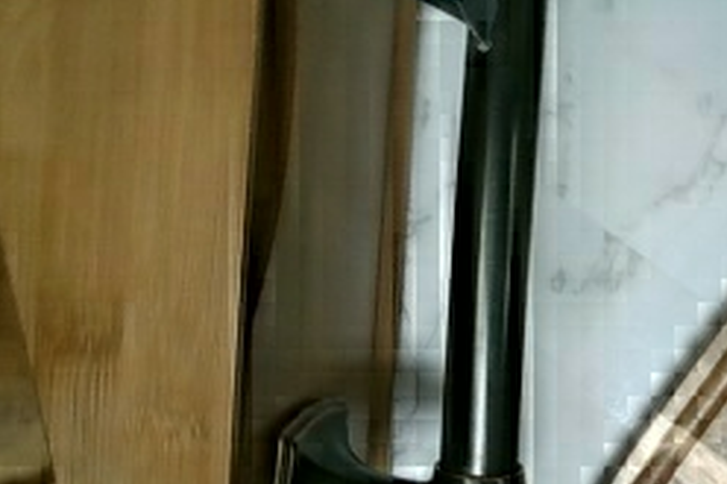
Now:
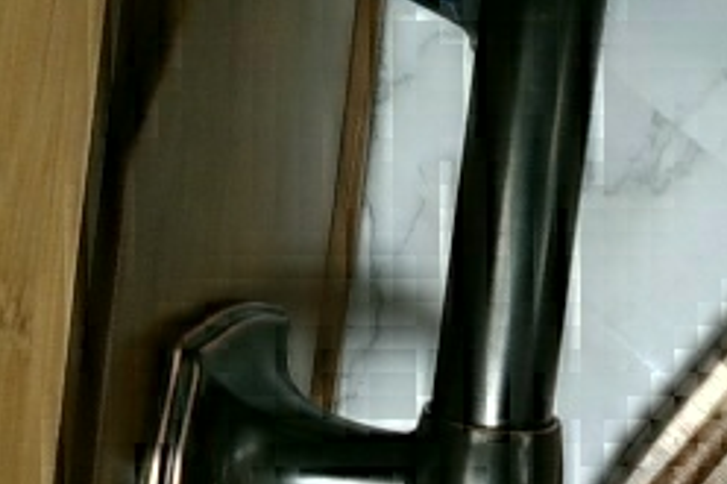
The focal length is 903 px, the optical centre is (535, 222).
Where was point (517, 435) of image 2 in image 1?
[494, 480]
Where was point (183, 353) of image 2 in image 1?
[284, 441]
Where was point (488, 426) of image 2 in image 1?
[475, 475]
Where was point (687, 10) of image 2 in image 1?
[622, 157]
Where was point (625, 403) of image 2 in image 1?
[599, 445]
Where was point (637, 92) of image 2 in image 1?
[591, 218]
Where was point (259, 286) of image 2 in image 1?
[331, 387]
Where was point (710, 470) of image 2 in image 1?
out of view
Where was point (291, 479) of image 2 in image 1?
out of view
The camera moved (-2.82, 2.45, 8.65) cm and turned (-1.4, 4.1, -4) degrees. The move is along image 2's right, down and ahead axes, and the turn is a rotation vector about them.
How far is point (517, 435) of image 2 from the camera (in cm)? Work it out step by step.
In image 1: (494, 480)
Lens distortion: small
Corrected for the turn = (494, 480) rotated by (1.4, -4.1, 4) degrees = (412, 452)
Parallax in x = 412 − 517 = -105 px
Pixels from centre = 412 − 535 = -123 px
Depth = (focal length × move right − pixels from centre × move ahead) ÷ parallax = (903 × (-2.82) − (-123) × 8.65) ÷ (-105) = (-2546.46 − (-1063.95)) ÷ (-105) = -1482.51 ÷ (-105) = 14.1 cm
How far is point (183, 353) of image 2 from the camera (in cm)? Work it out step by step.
In image 1: (284, 441)
Lens distortion: small
Corrected for the turn = (284, 441) rotated by (1.4, -4.1, 4) degrees = (200, 402)
Parallax in y = 402 − 353 = 49 px
Pixels from centre = 402 − 222 = 180 px
Depth = (focal length × move down − pixels from centre × move ahead) ÷ parallax = (903 × 2.45 − 180 × 8.65) ÷ 49 = (2212.35 − 1557) ÷ 49 = 655.35 ÷ 49 = 13.4 cm
